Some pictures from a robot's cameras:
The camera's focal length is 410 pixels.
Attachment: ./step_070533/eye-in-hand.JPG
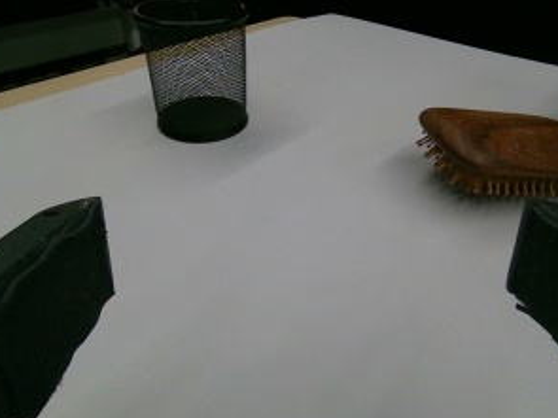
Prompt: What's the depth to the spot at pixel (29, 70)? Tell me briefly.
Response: The spot at pixel (29, 70) sits about 66.7 inches away.

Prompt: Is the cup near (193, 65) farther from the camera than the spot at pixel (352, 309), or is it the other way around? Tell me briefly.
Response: My answer is the cup near (193, 65).

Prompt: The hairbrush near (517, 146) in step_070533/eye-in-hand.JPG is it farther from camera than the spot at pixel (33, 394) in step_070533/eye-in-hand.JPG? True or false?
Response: true

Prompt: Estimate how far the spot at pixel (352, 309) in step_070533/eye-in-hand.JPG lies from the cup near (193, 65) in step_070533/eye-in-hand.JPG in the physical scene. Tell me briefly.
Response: Roughly 8.4 inches.

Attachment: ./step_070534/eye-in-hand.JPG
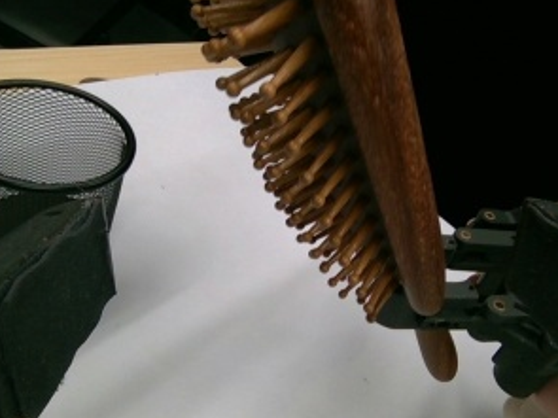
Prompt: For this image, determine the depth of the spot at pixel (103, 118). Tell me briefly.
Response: 9.9 inches from the camera.

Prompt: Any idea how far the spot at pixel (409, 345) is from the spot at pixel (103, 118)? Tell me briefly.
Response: I'd say 11.8 inches.

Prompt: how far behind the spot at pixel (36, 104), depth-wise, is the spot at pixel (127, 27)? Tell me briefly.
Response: Depth difference is 27.2 inches.

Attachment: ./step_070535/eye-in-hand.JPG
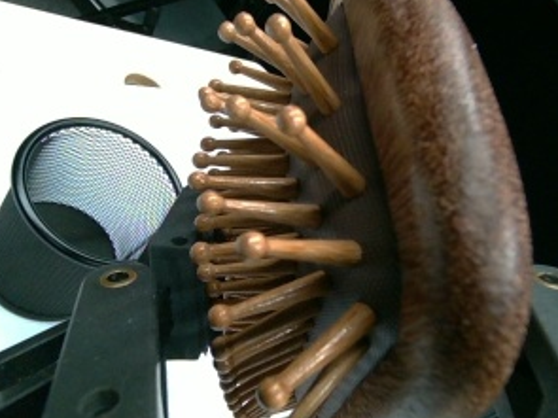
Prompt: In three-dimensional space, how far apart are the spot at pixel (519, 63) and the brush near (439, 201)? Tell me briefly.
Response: About 48.8 inches.

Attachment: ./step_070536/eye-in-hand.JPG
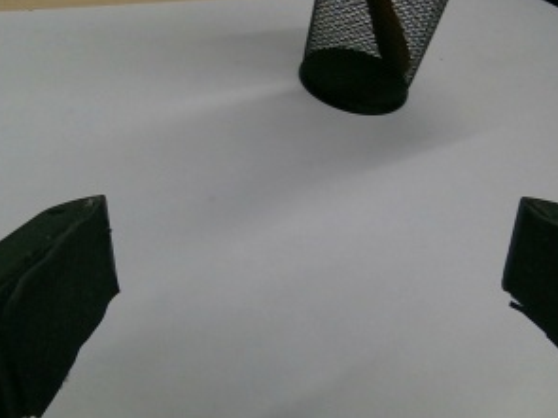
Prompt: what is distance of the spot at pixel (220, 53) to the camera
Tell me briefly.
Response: I'd say 12.2 inches.

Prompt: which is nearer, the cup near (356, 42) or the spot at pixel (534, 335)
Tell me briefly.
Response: The spot at pixel (534, 335) is in front.

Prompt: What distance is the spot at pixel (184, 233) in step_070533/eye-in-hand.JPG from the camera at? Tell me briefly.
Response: The depth is 10.5 inches.

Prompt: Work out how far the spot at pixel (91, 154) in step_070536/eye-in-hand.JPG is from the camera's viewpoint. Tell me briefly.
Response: About 8.6 inches.

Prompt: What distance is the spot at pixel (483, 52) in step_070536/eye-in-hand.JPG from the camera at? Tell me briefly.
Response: Maybe 15.4 inches.

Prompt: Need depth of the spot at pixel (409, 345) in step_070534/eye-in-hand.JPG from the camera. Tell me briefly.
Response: Looks like 13.9 inches.

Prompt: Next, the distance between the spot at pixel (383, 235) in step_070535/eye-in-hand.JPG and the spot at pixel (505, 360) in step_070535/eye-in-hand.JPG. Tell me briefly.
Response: I get 0.9 inches.

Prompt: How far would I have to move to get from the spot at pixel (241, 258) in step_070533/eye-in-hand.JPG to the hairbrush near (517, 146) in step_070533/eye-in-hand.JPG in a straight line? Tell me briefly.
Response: I get 7.7 inches.

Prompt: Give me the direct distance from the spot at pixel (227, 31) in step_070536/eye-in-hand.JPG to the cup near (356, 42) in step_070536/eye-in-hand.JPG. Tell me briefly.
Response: 5.2 inches or so.

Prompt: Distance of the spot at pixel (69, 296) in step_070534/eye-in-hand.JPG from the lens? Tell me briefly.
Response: 2.9 inches, roughly.

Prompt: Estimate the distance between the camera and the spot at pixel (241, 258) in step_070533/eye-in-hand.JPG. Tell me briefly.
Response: Its depth is about 9.9 inches.

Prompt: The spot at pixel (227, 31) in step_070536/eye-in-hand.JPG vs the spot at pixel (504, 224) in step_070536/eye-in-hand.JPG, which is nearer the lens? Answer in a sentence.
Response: The nearer one is the spot at pixel (504, 224) in step_070536/eye-in-hand.JPG.

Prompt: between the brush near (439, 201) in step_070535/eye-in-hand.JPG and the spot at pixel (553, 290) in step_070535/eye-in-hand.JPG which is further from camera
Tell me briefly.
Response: That's the spot at pixel (553, 290) in step_070535/eye-in-hand.JPG.

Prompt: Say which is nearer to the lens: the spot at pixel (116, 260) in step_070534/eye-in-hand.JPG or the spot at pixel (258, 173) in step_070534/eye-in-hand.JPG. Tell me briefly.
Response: The spot at pixel (116, 260) in step_070534/eye-in-hand.JPG is nearer.

